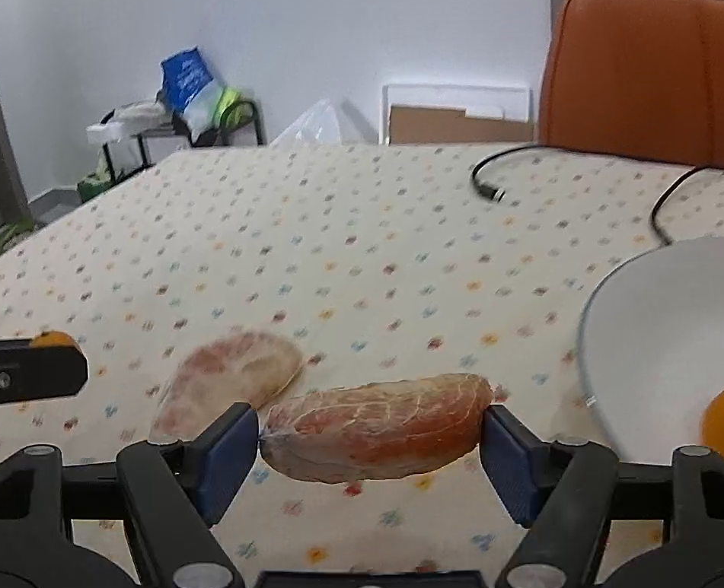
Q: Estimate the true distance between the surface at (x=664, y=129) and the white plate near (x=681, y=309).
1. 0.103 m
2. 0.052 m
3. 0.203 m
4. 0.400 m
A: 4
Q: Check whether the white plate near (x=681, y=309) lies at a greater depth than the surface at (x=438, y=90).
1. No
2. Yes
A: 1
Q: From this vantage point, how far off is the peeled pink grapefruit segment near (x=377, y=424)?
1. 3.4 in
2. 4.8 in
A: 2
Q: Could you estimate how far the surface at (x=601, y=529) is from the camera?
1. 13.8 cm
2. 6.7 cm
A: 2
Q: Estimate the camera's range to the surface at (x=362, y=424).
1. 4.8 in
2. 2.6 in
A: 1
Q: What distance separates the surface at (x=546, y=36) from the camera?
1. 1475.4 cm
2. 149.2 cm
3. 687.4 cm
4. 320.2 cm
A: 2
